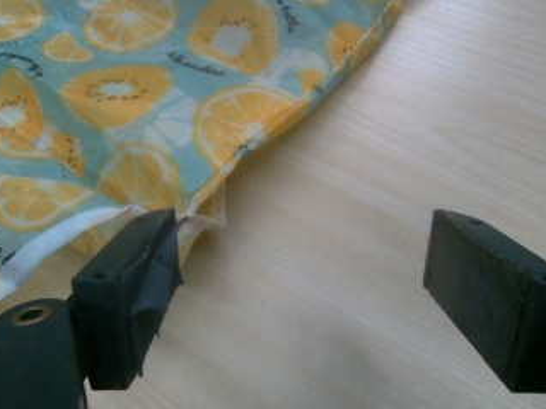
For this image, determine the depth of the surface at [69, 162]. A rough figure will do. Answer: about 17 centimeters
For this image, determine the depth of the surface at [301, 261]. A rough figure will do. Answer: about 15 centimeters
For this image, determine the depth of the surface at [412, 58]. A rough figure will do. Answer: about 22 centimeters
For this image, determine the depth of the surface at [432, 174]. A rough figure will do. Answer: about 18 centimeters
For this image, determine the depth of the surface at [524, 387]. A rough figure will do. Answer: about 7 centimeters
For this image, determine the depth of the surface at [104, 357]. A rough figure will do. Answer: about 7 centimeters
